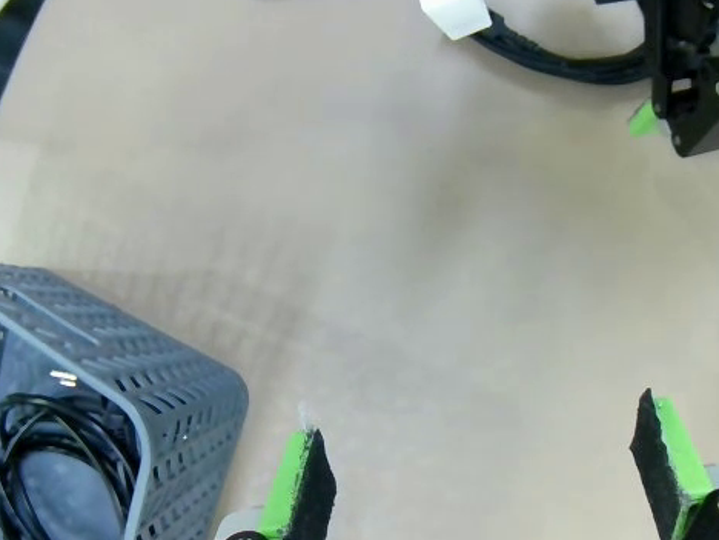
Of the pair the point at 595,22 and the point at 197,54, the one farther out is the point at 197,54.
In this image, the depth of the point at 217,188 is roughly 331 mm.
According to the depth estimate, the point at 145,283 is 339 mm from the camera.
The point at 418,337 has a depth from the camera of 304 mm.
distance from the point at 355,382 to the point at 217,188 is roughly 143 mm
